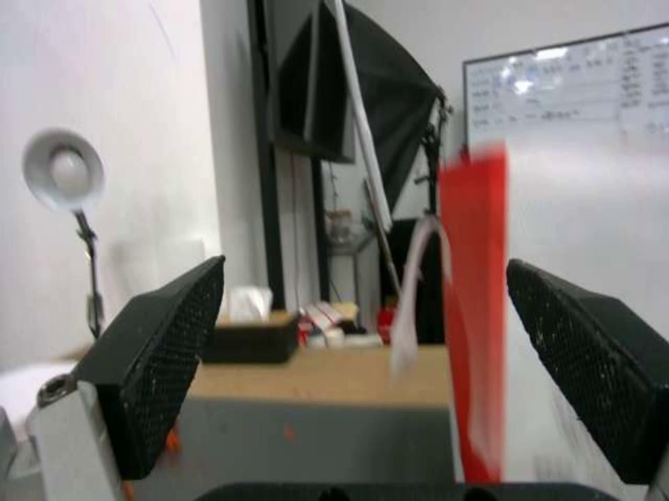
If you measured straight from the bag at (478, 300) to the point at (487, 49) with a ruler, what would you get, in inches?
roughly 103.1in
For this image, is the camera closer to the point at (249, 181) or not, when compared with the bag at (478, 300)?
No
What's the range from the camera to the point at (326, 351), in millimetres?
Estimated at 821mm.
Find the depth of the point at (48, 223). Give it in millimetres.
I'd estimate 1019mm.
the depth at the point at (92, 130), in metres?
Its depth is about 0.945m.
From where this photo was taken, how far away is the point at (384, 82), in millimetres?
Maybe 1287mm.
